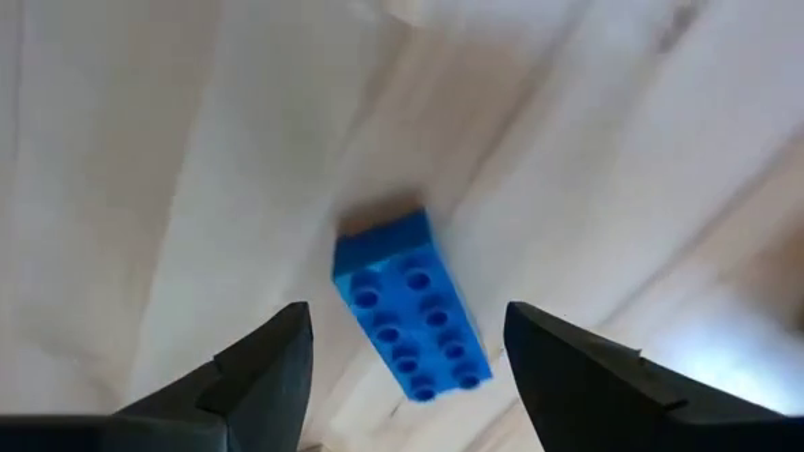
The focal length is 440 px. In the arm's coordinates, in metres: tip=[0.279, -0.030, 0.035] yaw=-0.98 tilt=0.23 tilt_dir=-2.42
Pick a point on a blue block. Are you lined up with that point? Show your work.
Blue block: at (410, 323)
Spot straight below the gripper: (408, 270)
Error right in the picture ≈ 0.002 m
Error up in the picture ≈ -0.021 m
Picture right, in the arm's axes = (cos(yaw), sin(yaw)) = (cos(-0.98), sin(-0.98)) = (0.557, -0.830)
Picture up, in the arm's axes = (-sin(yaw), cos(yaw)) = (0.830, 0.557)
Move = error right × picture right + error up × picture up = 0.002 × (0.557, -0.830) + (-0.021) × (0.830, 0.557) = (-0.016, -0.013) m
Target = tip + move = (0.279, -0.030) + (-0.016, -0.013) = (0.263, -0.043) m
Length of the move = √((-0.016)² + (-0.013)²) = 0.021 m
Lined up (within 0.02 m)? 0.021 ≥ 0.02, so no
